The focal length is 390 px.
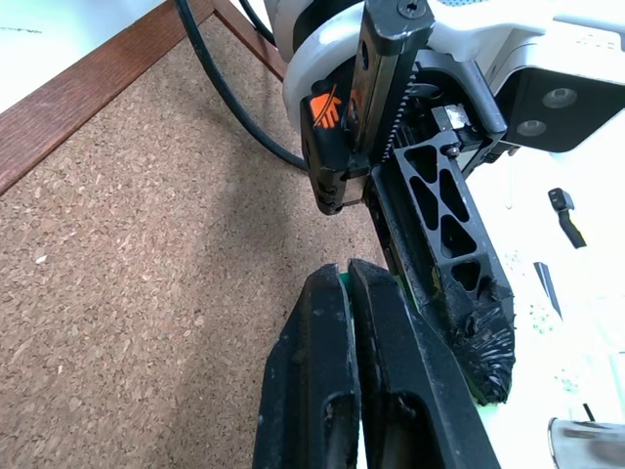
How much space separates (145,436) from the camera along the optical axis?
0.396ft

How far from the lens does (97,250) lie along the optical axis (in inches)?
5.14

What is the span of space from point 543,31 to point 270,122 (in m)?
0.14

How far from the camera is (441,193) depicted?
0.349 ft

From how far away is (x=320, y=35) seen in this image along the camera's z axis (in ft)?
0.38

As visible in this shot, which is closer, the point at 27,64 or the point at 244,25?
the point at 27,64

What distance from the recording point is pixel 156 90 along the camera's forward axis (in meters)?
0.17

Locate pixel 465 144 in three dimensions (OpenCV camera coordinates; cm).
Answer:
(4.5, -2.6, 11.0)

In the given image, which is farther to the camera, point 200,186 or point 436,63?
point 200,186

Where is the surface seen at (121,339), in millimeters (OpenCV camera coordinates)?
(-62, 34, 126)

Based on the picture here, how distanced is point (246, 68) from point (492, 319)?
0.624 ft

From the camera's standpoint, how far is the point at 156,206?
151 mm

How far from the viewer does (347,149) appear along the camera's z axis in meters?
0.11

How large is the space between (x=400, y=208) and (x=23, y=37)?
15.6 cm

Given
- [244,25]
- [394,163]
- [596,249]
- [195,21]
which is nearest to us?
[394,163]

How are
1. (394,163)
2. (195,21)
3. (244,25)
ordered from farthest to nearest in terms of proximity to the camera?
(244,25) → (195,21) → (394,163)

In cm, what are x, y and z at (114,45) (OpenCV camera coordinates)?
(-8.2, -8.1, 16.1)

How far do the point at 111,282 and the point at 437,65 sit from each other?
12.5 cm

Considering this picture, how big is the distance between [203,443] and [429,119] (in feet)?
0.43

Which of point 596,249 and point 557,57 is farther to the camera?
point 596,249

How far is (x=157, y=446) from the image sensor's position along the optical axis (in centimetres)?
12.2

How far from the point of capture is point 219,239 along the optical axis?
0.544ft

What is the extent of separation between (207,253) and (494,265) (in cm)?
10.9
